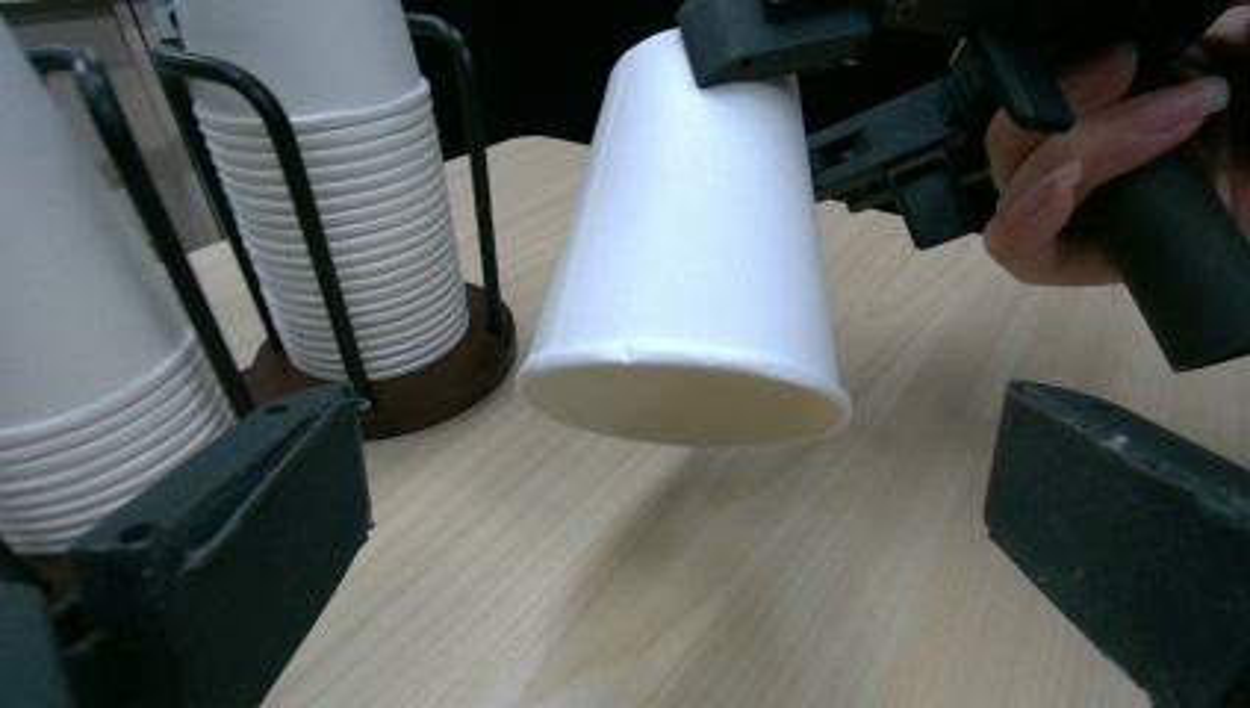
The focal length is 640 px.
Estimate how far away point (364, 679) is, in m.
0.163
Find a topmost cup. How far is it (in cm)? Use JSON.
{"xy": [322, 51], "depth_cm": 18.7}
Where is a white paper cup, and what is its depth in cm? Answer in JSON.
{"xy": [682, 358], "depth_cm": 12.1}
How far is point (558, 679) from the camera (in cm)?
16.3
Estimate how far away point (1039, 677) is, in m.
0.164
